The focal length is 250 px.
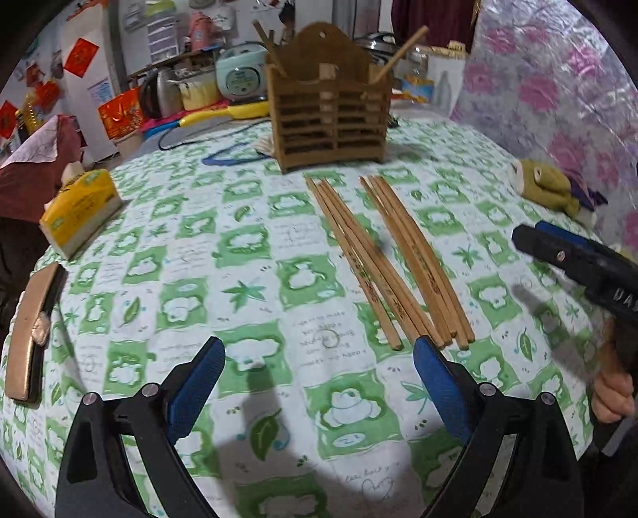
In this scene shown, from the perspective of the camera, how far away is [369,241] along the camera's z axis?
19.7 cm

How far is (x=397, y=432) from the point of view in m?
0.103

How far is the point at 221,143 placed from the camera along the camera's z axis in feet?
1.228

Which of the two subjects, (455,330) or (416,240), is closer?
(455,330)

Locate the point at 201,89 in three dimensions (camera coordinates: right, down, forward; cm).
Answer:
(-42.7, -65.7, 62.6)

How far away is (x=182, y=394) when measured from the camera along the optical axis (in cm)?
6.9

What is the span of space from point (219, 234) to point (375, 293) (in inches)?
5.56

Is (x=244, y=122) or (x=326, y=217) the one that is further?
(x=244, y=122)

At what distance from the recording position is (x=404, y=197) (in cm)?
24.5

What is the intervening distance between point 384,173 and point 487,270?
0.173m

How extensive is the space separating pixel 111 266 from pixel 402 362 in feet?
0.874

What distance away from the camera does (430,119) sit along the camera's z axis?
0.507 meters

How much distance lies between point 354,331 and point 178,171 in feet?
1.117

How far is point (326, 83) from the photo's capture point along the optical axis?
0.210 m

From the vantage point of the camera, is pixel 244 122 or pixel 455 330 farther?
pixel 244 122

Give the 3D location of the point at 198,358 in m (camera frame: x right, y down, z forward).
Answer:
(-0.051, 0.037, 0.090)

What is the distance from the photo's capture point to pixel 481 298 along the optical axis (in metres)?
0.160

